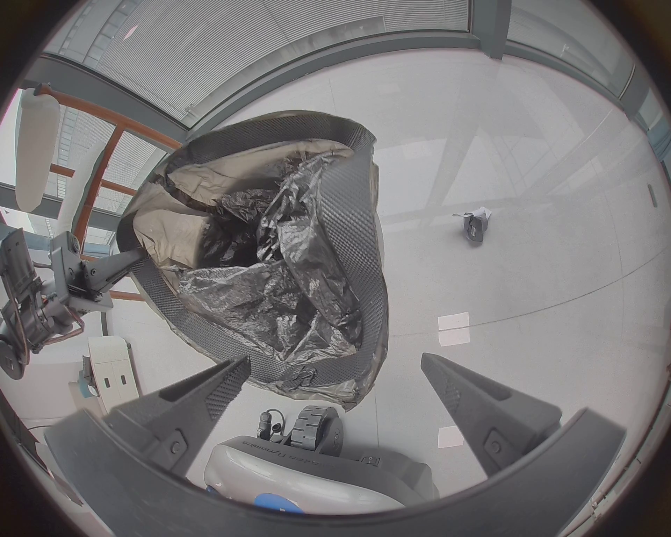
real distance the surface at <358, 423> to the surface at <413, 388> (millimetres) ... 150
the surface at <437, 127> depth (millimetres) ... 320
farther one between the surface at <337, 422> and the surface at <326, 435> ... surface at <337, 422>
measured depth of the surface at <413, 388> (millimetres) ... 308
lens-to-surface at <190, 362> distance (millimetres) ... 542
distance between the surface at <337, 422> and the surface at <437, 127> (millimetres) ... 691
